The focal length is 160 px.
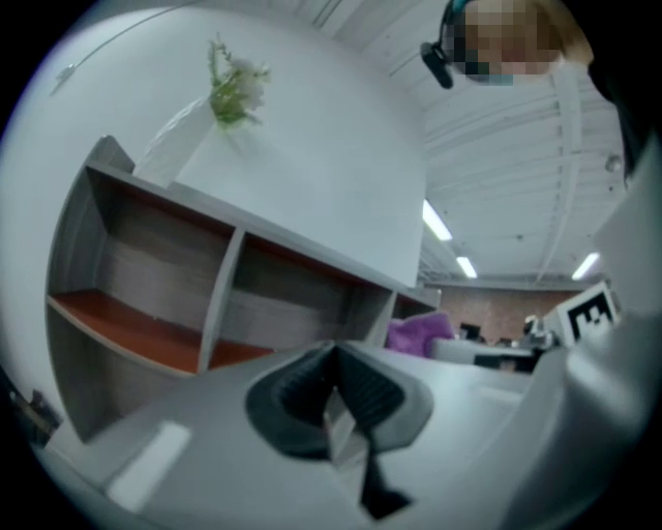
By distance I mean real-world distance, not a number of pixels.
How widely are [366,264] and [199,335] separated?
459 millimetres

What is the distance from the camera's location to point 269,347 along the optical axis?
313 millimetres

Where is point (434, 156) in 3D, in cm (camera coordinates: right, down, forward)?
(115.6, -123.1, 136.1)

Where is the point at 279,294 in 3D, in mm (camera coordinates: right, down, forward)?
(-118, 65, 334)

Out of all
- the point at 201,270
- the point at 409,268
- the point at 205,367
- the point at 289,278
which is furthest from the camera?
the point at 409,268

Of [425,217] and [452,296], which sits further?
[452,296]

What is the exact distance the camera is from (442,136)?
1097mm

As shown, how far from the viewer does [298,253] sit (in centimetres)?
22.3

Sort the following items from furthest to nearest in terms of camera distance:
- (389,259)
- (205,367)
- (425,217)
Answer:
1. (425,217)
2. (389,259)
3. (205,367)

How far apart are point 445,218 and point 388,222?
8.414ft

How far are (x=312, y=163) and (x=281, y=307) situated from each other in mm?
387

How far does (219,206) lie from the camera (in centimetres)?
25.6

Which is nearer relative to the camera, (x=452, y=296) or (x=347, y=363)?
(x=347, y=363)

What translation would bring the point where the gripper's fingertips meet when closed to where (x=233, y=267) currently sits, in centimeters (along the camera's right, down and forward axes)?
(-14.7, -5.1, 8.7)

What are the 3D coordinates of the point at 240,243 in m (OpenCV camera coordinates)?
(-0.117, -0.028, 0.180)

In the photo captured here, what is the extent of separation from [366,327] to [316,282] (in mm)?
163

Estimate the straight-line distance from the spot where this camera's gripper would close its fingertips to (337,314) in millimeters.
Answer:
304

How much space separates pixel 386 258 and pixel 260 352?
46.4 cm

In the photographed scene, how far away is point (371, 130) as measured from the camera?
1.712ft

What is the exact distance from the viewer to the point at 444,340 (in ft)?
0.452

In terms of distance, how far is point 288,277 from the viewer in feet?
1.130

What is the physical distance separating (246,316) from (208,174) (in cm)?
31.7

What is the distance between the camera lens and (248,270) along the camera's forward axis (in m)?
0.302

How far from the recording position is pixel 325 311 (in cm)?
38.7

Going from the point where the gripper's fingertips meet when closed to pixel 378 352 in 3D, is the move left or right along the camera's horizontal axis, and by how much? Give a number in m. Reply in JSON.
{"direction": "right", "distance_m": 0.020}

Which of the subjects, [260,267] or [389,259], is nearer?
[260,267]

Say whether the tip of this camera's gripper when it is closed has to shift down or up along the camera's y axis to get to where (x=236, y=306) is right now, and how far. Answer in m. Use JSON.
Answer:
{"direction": "down", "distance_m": 0.032}
